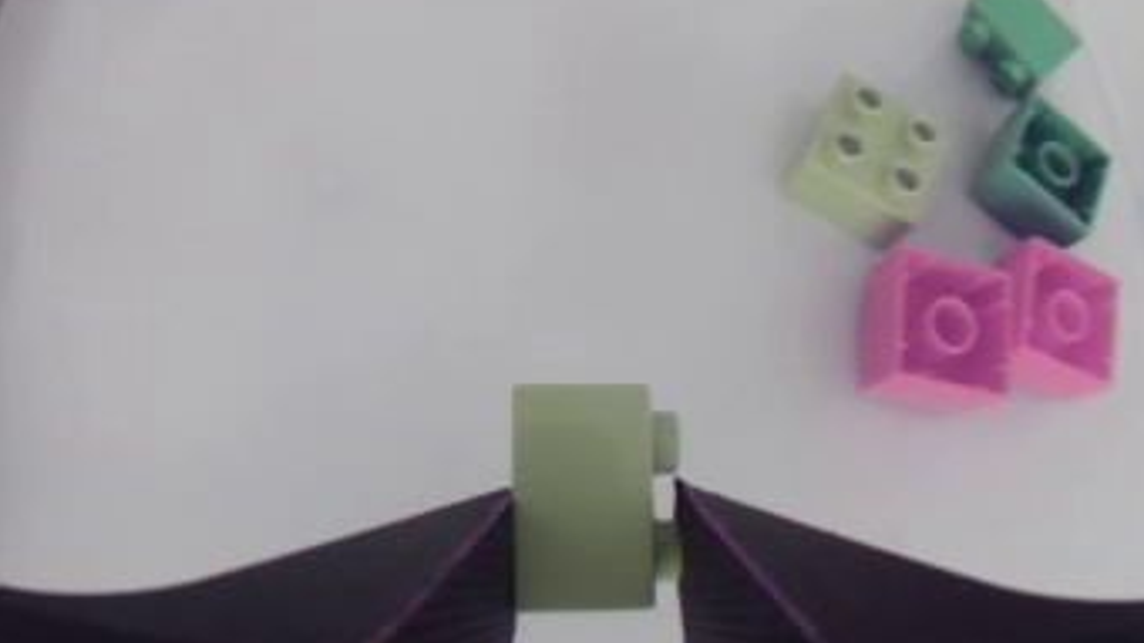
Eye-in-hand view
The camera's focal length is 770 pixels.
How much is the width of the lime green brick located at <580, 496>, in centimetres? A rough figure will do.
2 cm

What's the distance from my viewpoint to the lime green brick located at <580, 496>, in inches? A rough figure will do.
4 in

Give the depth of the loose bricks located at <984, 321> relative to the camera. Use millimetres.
168 mm

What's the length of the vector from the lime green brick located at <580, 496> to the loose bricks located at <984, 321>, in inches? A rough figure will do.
5 in

